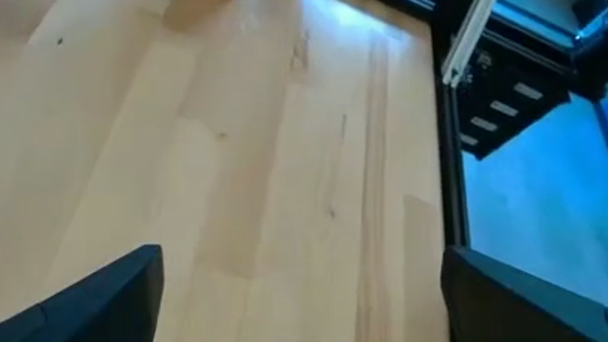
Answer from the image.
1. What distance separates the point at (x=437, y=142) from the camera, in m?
0.561 m
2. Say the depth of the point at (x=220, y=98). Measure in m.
0.451 m
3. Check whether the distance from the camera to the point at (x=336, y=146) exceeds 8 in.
Yes
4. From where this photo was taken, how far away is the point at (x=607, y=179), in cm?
233.7 cm
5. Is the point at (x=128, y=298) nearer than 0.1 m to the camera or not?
Yes
